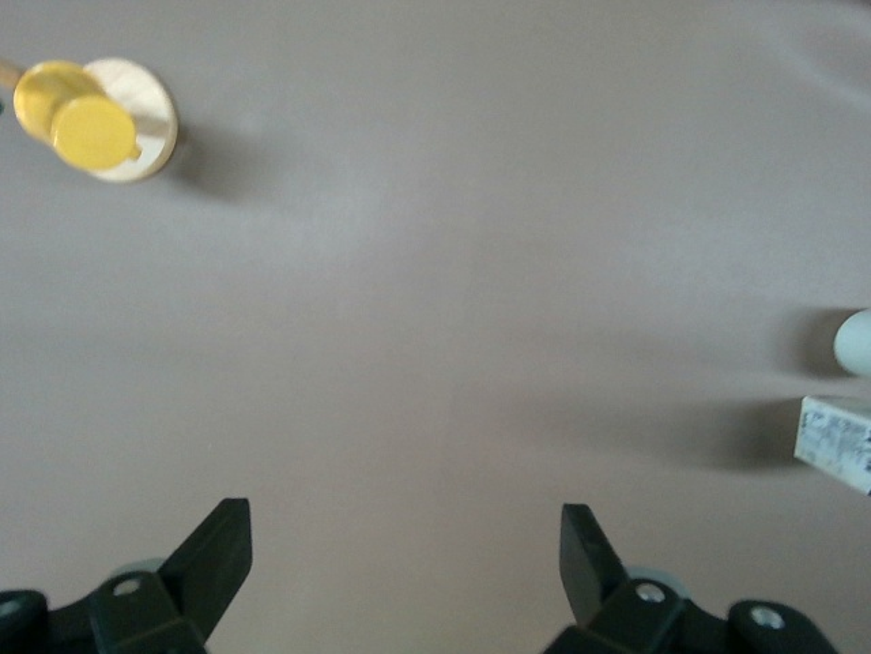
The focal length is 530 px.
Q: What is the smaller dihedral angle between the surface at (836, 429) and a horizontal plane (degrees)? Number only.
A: 90
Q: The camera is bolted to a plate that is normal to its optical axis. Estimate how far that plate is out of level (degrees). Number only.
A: 7
